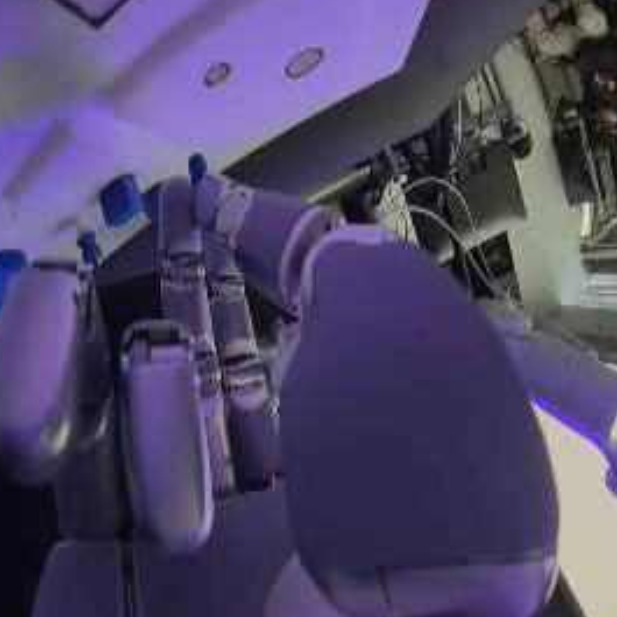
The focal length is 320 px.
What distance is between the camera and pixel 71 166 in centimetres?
11.6

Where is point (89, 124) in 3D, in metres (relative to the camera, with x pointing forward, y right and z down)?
(0.102, -0.089, -0.061)

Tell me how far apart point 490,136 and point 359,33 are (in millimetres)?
1615

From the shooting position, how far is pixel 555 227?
2.50 meters

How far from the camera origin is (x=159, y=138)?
14.5 centimetres

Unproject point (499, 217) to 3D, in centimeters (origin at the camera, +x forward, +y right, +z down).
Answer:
(136.3, 93.5, -35.0)

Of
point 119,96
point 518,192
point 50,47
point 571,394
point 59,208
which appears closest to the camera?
point 50,47

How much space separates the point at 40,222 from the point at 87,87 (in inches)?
3.71

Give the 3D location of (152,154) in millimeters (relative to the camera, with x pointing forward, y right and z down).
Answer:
(155, -86, -69)

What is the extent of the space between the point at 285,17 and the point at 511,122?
1.55 m

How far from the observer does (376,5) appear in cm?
12.8

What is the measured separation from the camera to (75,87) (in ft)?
0.27

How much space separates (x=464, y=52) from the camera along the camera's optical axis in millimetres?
248

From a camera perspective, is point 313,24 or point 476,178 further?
point 476,178

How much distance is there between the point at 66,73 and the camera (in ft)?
0.24

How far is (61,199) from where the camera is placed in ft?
0.44

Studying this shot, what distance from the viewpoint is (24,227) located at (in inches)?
5.11

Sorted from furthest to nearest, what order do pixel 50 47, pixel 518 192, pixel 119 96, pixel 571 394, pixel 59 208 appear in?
pixel 518 192
pixel 571 394
pixel 59 208
pixel 119 96
pixel 50 47

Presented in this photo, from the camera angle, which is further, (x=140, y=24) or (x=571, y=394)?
(x=571, y=394)

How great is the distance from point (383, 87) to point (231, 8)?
211 millimetres

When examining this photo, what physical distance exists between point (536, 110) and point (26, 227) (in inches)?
137.23

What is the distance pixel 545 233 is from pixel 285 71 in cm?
336.8
